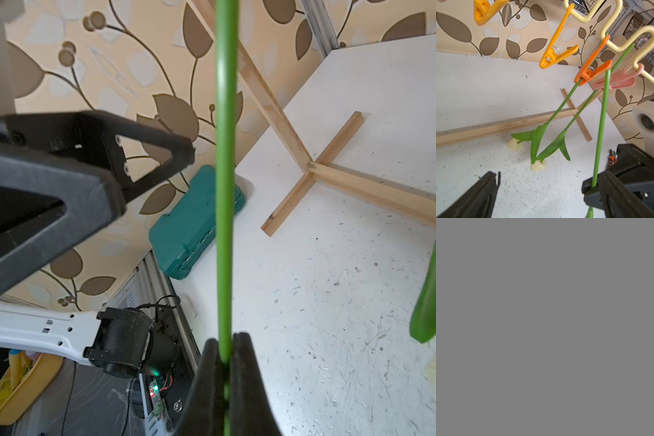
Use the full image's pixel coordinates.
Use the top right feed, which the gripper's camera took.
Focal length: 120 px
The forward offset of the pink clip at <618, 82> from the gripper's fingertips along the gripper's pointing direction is 11.0 centimetres.
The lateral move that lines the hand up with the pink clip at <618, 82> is 9.9 centimetres right.
